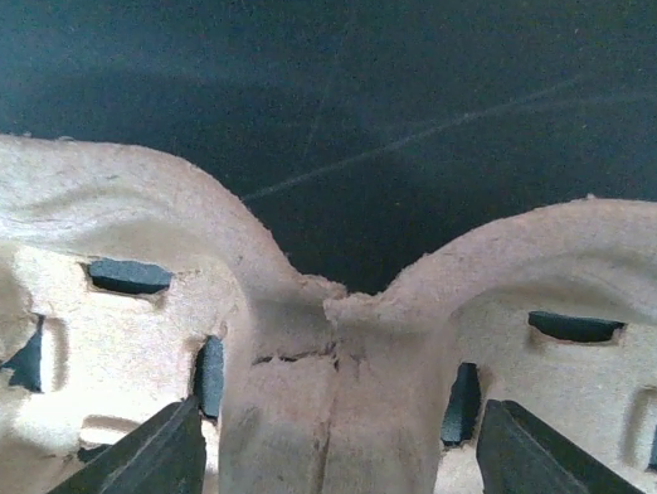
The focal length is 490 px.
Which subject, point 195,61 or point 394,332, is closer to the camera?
point 394,332

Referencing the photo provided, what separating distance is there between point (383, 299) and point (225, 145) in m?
0.064

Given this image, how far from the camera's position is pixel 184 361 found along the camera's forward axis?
12.3cm

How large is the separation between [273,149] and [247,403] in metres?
0.062

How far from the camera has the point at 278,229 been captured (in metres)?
0.119

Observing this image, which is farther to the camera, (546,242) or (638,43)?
(638,43)

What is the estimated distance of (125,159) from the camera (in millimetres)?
77

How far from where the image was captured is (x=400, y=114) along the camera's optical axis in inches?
4.47

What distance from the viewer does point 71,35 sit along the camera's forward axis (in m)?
0.118

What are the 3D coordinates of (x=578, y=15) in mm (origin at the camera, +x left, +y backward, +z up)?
(-55, -108, 50)

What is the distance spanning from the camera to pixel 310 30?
11.3 cm

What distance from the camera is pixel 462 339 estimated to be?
0.116m

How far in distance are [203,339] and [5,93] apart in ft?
0.256

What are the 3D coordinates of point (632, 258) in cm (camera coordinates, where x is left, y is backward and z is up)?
(-4.3, -6.8, -0.2)

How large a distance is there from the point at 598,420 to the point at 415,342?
0.070 meters

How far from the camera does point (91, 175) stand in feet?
0.256

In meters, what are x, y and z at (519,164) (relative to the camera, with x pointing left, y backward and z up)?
(-0.043, -0.112, 0.019)

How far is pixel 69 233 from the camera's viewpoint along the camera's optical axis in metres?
0.083

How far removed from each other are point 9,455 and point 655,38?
0.602 ft

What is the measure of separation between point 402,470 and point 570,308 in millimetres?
40

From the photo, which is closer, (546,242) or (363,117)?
(546,242)
